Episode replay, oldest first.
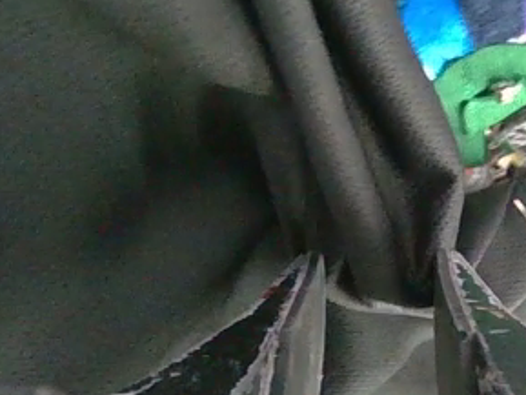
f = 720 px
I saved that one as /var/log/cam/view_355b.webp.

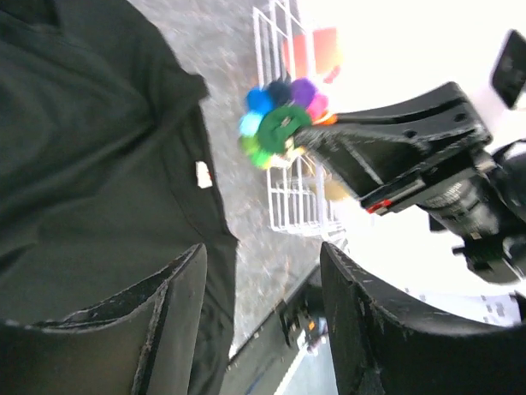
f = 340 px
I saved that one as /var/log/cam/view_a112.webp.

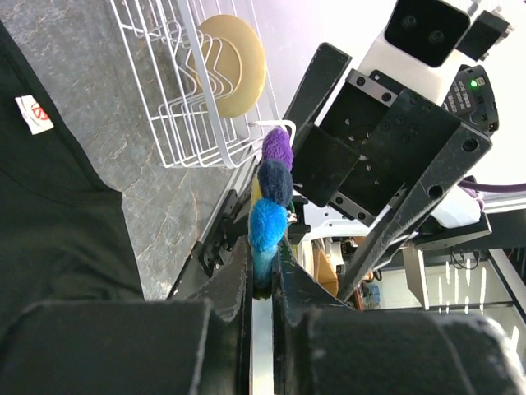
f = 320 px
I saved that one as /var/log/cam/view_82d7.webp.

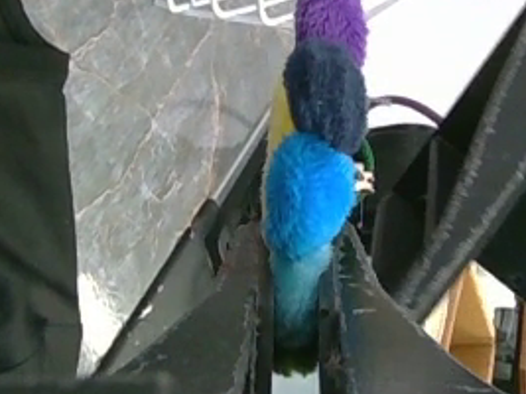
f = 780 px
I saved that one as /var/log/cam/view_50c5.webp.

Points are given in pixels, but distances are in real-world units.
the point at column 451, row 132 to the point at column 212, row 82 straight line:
12.6 inches
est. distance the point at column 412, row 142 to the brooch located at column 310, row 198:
15.8 inches
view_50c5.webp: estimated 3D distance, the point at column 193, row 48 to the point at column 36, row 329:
8.2 inches
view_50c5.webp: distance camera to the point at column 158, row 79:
17.0 inches
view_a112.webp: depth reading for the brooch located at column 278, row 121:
9.0 inches
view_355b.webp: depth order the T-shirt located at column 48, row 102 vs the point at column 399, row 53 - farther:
the point at column 399, row 53
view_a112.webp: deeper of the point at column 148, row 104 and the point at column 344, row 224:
the point at column 344, row 224
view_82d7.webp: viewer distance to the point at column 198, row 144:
21.2 inches
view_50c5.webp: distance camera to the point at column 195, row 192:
18.9 inches
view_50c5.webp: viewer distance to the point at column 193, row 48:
18.4 inches
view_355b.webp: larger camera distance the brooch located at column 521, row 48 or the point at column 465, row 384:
the brooch located at column 521, row 48
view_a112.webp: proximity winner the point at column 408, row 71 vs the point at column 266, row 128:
the point at column 266, row 128
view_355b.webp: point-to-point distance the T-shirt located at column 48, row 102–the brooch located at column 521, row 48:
4.1 inches
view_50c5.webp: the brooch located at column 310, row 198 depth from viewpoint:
4.1 inches
